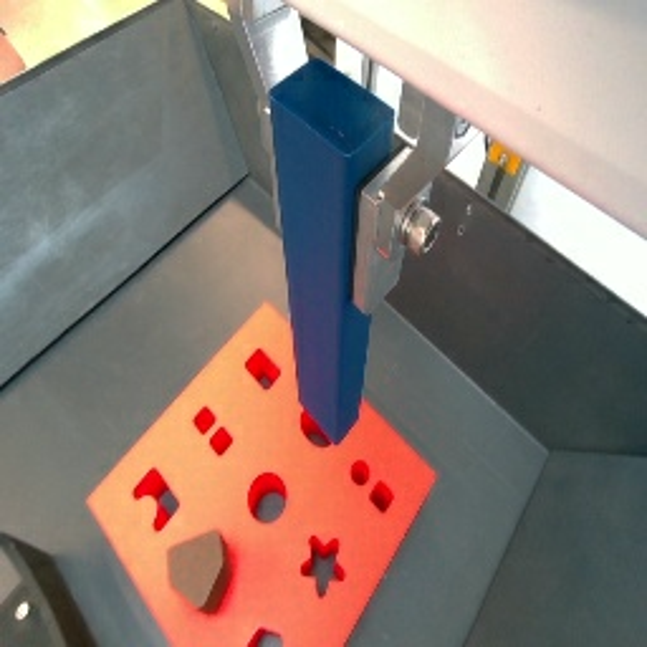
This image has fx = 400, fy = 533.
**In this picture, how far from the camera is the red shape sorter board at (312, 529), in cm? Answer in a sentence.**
The red shape sorter board at (312, 529) has a depth from the camera of 35.0 centimeters.

